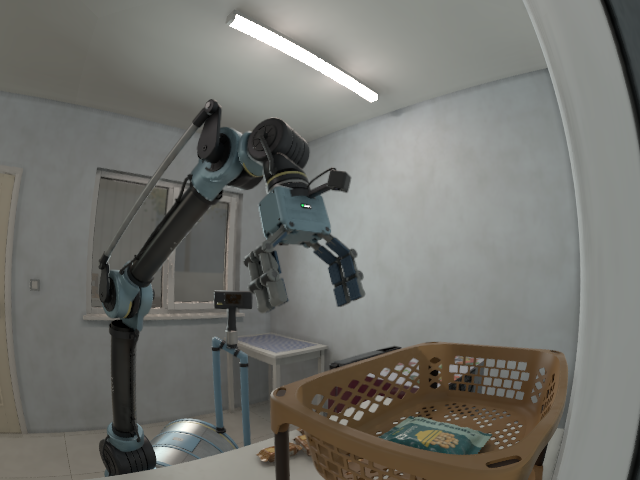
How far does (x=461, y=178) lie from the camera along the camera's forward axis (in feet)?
6.539

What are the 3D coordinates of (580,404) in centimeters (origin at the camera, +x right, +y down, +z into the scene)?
(8.3, 5.2, 7.2)

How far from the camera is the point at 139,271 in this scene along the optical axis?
2.060 feet

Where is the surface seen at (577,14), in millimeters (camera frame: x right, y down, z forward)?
(20, -18, 16)

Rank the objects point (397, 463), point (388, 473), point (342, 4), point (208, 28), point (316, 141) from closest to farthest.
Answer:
point (397, 463) → point (388, 473) → point (342, 4) → point (208, 28) → point (316, 141)

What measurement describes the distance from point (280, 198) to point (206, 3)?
1480mm

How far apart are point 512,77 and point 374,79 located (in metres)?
0.946

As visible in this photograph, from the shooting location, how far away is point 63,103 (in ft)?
6.309

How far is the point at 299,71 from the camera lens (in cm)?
192.4

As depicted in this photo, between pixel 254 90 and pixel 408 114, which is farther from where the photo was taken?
pixel 408 114

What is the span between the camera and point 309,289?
2926mm

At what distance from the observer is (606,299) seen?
3.3 centimetres

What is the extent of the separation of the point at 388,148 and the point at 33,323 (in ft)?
9.993

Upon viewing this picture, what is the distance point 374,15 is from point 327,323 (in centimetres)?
230.0

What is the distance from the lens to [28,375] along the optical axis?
162.2cm

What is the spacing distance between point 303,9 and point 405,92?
3.423 feet

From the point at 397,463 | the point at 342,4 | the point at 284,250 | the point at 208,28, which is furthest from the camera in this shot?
the point at 284,250

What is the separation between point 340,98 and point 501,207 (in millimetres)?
1364

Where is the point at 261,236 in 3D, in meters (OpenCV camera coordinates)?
(-0.594, -0.036, 3.301)

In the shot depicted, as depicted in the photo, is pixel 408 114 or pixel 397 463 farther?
pixel 408 114

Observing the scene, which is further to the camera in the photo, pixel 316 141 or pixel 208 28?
pixel 316 141

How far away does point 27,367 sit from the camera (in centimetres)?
162.8

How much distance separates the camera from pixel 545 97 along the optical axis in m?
1.572
